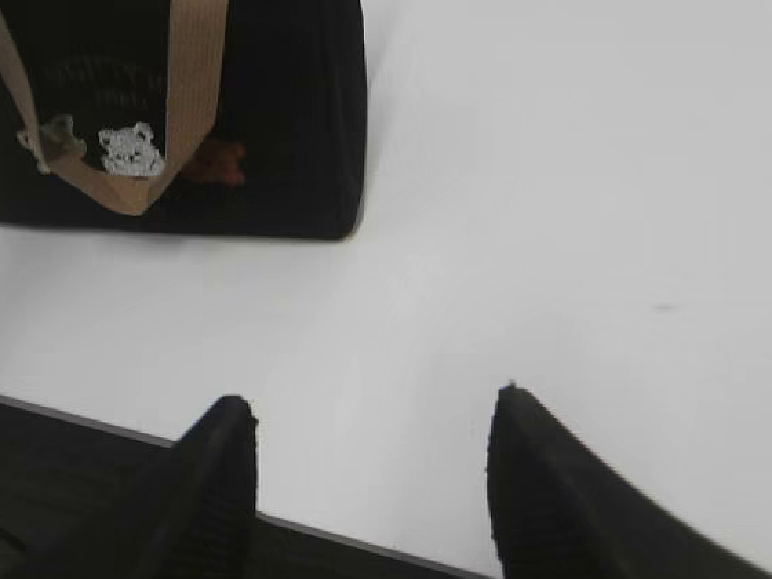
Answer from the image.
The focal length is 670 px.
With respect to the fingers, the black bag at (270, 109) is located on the left.
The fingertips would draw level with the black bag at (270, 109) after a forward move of 270 mm.
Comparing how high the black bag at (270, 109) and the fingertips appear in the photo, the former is higher.
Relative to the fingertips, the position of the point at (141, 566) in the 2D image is lower.
